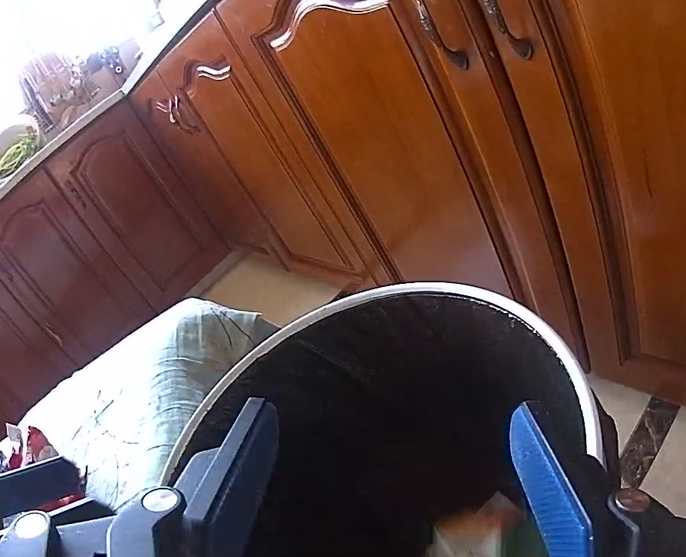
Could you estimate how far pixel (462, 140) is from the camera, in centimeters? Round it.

49 cm.

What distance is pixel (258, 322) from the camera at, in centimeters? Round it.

45 cm.

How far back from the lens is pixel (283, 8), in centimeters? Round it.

54 cm.

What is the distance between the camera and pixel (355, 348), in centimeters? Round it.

25 cm.

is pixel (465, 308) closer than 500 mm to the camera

Yes.

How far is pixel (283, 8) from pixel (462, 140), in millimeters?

292 mm.

